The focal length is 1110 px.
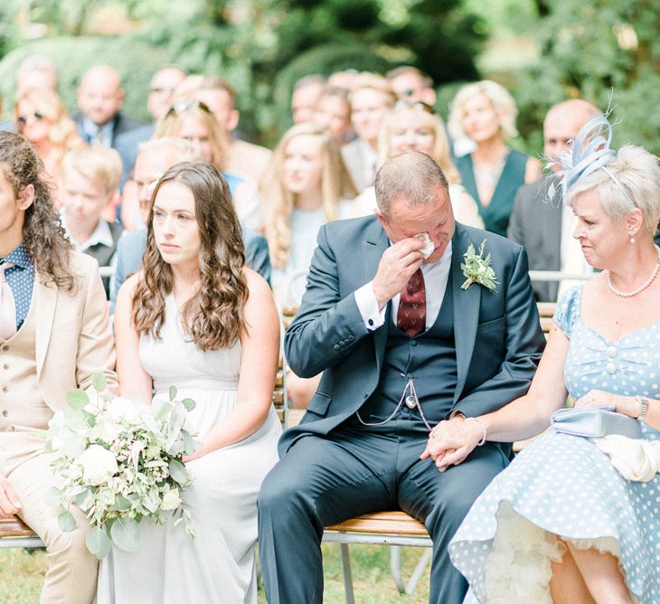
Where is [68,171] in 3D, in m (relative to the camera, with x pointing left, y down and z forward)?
(1.63, -0.82, 6.90)

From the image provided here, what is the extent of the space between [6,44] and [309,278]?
37.8 ft

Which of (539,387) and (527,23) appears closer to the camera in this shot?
(539,387)

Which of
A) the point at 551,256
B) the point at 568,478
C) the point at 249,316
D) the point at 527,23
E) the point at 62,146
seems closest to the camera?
the point at 568,478

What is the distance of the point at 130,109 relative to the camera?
14.1 metres

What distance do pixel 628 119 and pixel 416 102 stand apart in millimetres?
5167

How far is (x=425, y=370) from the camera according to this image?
4.29 m

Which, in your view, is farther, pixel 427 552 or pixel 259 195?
pixel 259 195

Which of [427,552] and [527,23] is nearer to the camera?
[427,552]

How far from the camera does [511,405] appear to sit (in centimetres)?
416

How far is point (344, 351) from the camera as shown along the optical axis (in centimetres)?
413

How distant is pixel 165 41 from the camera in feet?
48.5

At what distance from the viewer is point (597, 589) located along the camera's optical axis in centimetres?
349

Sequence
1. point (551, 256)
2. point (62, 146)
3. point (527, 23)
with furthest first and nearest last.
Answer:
point (527, 23) → point (62, 146) → point (551, 256)

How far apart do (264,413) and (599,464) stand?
138 centimetres

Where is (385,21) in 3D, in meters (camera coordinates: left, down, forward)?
(-0.79, -4.00, 15.77)

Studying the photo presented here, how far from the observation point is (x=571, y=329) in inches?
161

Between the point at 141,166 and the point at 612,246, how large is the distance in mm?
2948

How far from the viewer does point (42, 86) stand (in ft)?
29.8

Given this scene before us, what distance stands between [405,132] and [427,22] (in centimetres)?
899

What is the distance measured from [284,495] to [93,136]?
5801 mm

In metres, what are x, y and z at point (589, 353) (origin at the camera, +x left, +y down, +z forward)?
(-0.93, 0.18, 3.96)

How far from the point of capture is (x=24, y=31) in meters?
15.0
